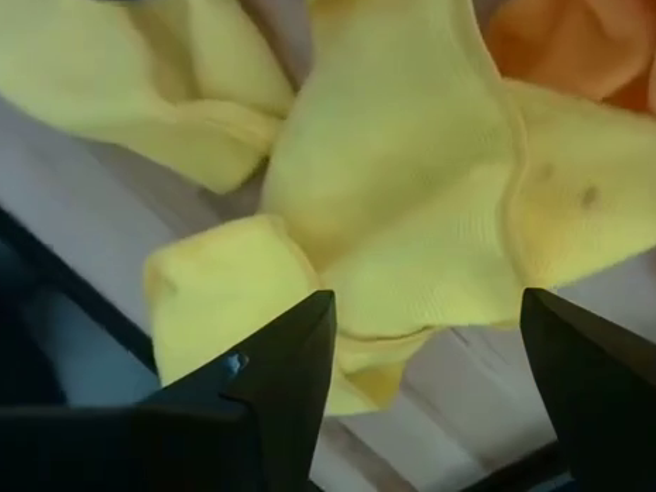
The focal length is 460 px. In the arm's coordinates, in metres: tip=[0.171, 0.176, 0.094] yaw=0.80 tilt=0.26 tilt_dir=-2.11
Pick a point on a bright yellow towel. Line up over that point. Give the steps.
Bright yellow towel: pixel (466, 186)
Where the gripper would land: (463, 240)
Error right in the image ≈ -0.001 m
Error up in the image ≈ 0.017 m
Image right, in the arm's axes = (cos(yaw), sin(yaw)) = (cos(0.80), sin(0.80)) = (0.697, 0.717)
Image up, in the arm's axes = (-sin(yaw), cos(yaw)) = (-0.717, 0.697)
Move = error right × image right + error up × image up = -0.001 × (0.697, 0.717) + 0.017 × (-0.717, 0.697) = (-0.013, 0.011) m
Target = tip + move = (0.171, 0.176) + (-0.013, 0.011) = (0.158, 0.187) m
Length of the move = √((-0.013)² + 0.011²) = 0.017 m
Lined up before the move (within 0.02 m)? 0.017 < 0.02, so yes
